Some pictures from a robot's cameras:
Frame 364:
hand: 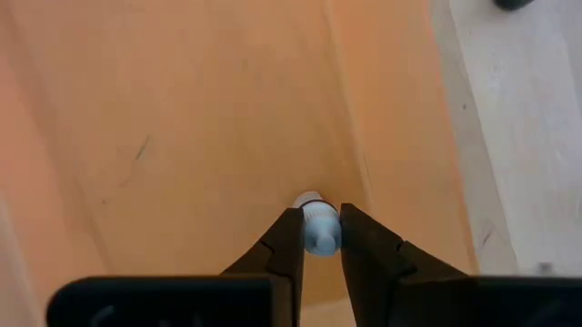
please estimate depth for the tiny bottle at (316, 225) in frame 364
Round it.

About 10 centimeters.

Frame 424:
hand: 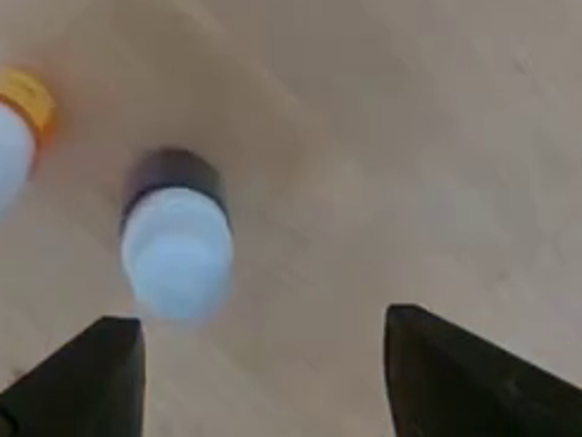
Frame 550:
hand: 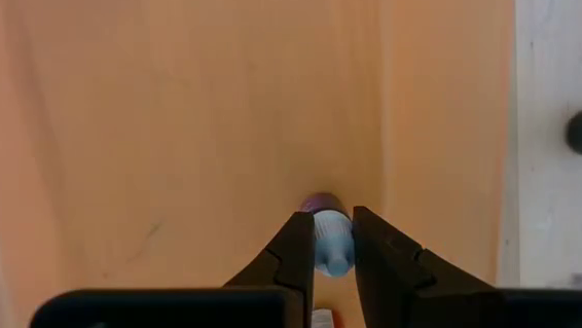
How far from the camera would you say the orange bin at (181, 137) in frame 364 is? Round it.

I'd estimate 13 centimeters.

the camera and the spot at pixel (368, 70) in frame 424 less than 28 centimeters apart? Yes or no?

yes

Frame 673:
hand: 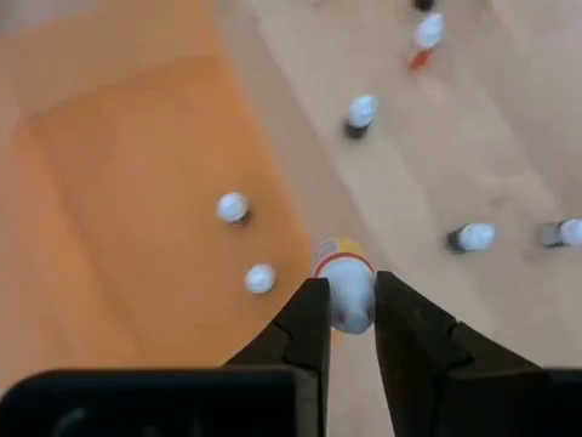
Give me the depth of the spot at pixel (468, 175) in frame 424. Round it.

Its depth is about 16 centimeters.

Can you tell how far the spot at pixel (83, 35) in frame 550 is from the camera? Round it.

Looks like 12 centimeters.

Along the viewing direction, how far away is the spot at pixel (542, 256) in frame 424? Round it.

17 centimeters.

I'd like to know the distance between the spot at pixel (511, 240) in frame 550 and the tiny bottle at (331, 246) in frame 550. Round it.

~8 centimeters

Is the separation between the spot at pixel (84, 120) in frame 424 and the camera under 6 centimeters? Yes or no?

no

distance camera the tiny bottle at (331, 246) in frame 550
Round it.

That's 9 centimeters.

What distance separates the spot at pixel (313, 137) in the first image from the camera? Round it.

Around 13 centimeters.

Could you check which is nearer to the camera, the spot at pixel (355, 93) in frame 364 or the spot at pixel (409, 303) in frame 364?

The spot at pixel (409, 303) in frame 364 is nearer.

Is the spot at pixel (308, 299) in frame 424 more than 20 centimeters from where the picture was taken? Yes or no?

no

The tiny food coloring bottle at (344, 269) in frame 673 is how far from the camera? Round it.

10 centimeters from the camera.

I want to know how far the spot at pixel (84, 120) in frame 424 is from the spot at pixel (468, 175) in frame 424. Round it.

~8 centimeters

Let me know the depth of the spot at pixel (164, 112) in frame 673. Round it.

Roughly 31 centimeters from the viewpoint.

